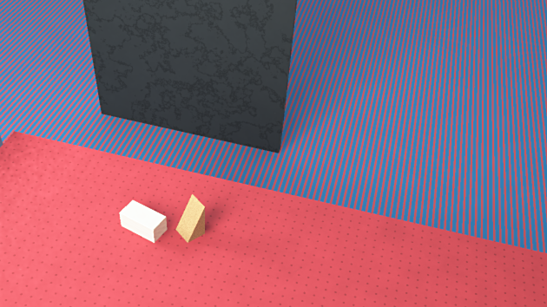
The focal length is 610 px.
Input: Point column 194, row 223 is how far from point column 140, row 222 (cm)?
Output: 10.1
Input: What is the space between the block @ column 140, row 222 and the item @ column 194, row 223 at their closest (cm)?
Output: 1.7
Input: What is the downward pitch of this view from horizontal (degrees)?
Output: 42
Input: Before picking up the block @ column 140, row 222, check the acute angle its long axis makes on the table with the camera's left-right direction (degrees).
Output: 30
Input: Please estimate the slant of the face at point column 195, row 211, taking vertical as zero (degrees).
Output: 28
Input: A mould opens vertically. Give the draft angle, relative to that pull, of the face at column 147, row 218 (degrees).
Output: 90
